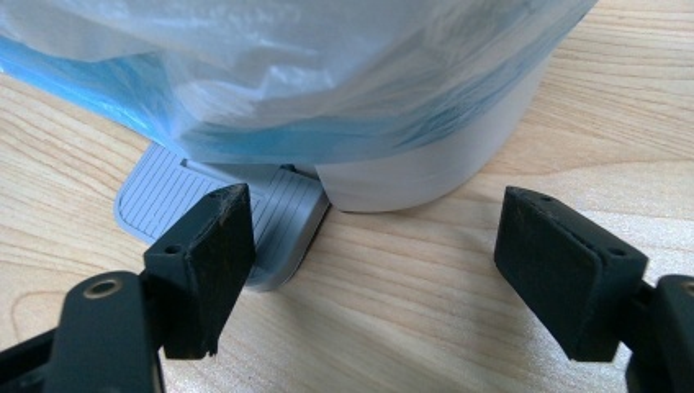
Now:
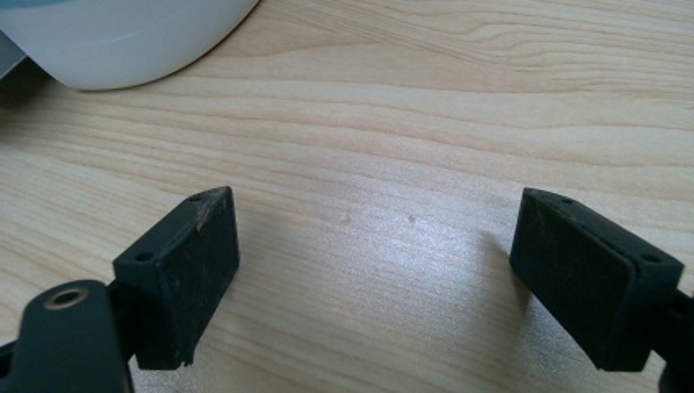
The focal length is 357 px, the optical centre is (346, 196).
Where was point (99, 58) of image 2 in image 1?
[390, 192]
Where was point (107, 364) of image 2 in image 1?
on the gripper
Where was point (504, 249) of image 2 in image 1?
on the gripper
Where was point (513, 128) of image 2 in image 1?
out of view
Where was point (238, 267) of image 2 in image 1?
on the gripper
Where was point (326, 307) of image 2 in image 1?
out of view
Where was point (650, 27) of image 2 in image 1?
out of view
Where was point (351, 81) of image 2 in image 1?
[671, 215]
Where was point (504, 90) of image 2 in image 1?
out of view
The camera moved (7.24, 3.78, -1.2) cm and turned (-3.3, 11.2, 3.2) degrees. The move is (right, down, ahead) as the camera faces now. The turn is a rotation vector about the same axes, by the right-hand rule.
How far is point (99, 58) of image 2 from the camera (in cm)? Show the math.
Match in image 1: (390, 192)
Lens distortion: small
With the camera's turn undone = (390, 192) rotated by (3.3, -11.2, -3.2) degrees = (319, 171)
Shift in x = 319 - 99 = 220 px
Pixels from centre = 319 - 346 = -27 px
Depth = (focal length * move right - pixels from centre * move ahead) / shift = (357 * 7.24 - (-27) * (-1.2)) / 220 = (2584.68 - 32.4) / 220 = 2552.28 / 220 = 11.6 cm
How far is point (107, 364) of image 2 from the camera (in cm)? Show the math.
Match in image 1: it moves with the camera, so can't triangulate
Estimated depth: about 4.3 cm
